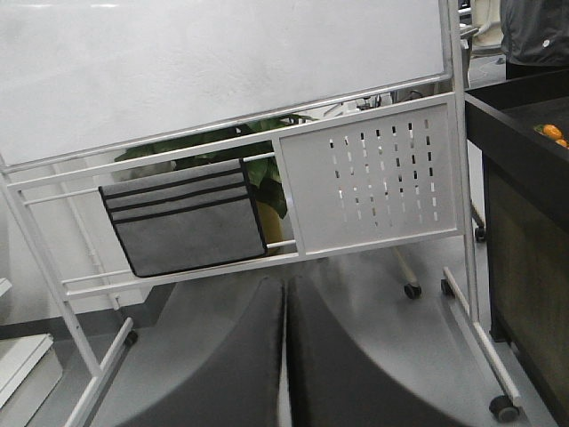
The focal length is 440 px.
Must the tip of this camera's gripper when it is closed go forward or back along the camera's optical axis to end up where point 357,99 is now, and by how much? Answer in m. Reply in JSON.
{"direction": "forward", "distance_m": 0.937}

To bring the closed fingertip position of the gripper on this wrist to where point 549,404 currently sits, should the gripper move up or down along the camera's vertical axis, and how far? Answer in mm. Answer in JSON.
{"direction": "down", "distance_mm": 450}

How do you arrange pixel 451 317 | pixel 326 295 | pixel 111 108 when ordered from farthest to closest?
pixel 326 295 → pixel 451 317 → pixel 111 108

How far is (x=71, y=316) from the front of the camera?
1383 millimetres

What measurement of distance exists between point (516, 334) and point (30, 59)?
1405 mm

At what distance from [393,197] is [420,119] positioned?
215 millimetres

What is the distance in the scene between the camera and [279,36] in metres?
1.027

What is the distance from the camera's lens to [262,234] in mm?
1227

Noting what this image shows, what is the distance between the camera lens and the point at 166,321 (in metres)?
1.815

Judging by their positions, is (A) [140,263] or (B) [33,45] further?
(A) [140,263]

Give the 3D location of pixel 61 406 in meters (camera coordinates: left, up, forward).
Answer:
(0.750, -0.698, 1.499)

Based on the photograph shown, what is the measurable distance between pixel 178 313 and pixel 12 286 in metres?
0.657

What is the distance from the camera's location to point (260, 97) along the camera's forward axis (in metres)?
1.077

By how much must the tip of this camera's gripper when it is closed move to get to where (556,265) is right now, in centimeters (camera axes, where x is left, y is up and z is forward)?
(-53.2, -9.6, 74.5)

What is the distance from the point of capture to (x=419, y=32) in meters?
1.010

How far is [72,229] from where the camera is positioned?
1663 mm

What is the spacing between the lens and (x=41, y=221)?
165.9cm

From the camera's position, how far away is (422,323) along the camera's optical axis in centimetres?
146.6

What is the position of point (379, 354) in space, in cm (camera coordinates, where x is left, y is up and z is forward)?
(-29.9, -48.1, 138.4)

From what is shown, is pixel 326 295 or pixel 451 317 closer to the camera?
pixel 451 317

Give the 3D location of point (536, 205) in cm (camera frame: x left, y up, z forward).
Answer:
(-50.9, -1.0, 89.1)

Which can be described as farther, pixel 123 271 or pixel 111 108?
pixel 123 271

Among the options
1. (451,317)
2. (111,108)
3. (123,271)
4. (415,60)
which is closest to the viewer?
(415,60)

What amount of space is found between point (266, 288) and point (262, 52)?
100.4 centimetres

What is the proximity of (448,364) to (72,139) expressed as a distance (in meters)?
1.215

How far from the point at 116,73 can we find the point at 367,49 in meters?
0.604

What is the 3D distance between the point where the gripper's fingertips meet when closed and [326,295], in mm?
1642
